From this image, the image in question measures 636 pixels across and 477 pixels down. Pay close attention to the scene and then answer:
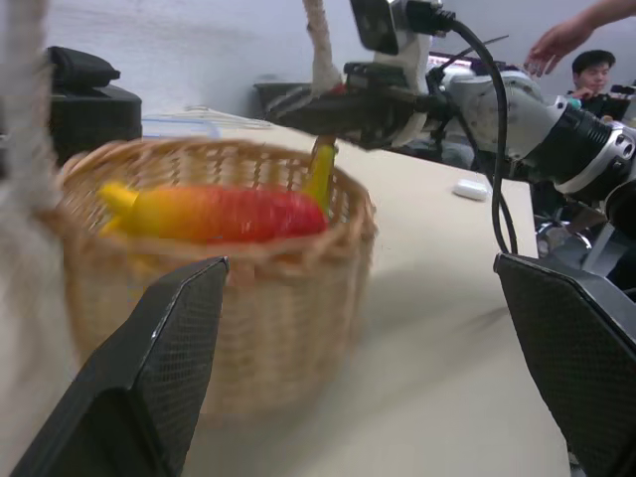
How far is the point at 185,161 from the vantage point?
0.974ft

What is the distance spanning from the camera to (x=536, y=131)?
302mm

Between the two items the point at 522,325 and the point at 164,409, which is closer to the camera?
the point at 164,409

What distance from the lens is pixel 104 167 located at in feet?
0.830

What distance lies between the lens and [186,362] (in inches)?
2.86

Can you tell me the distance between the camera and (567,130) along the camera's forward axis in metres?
0.301

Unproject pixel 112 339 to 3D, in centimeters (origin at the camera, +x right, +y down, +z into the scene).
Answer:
(-3.3, 1.6, 6.4)

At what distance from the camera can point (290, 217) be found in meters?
0.219

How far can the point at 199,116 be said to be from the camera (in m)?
0.902

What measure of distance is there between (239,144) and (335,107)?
0.287 ft

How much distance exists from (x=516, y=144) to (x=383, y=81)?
125 mm

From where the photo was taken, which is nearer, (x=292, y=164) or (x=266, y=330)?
(x=266, y=330)

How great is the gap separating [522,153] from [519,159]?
0.047ft

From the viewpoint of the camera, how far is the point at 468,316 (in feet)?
1.135

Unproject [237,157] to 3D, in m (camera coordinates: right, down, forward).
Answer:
(-0.064, -0.066, 0.314)

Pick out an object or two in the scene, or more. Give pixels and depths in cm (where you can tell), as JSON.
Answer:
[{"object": "person", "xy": [596, 70]}, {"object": "banana", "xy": [321, 174], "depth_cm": 26.8}]

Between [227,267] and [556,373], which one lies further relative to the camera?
[227,267]
